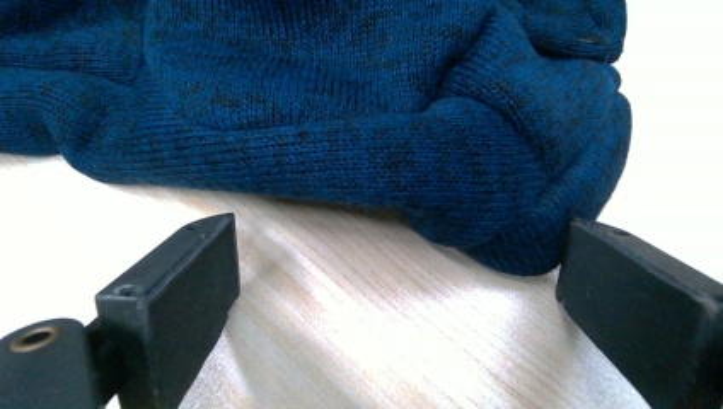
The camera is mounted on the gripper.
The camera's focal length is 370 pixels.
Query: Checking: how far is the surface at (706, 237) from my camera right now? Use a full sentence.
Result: The distance between the lens and the surface at (706, 237) is 107 millimetres.
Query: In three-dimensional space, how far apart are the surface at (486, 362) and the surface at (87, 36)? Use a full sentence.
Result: The surface at (486, 362) and the surface at (87, 36) are 153 millimetres apart.
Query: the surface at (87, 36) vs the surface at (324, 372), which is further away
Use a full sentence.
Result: Out of the surface at (87, 36) and the surface at (324, 372), the one further from the camera is the surface at (87, 36).
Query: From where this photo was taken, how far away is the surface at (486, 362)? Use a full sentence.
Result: From where the picture was taken, the surface at (486, 362) is about 92 millimetres away.
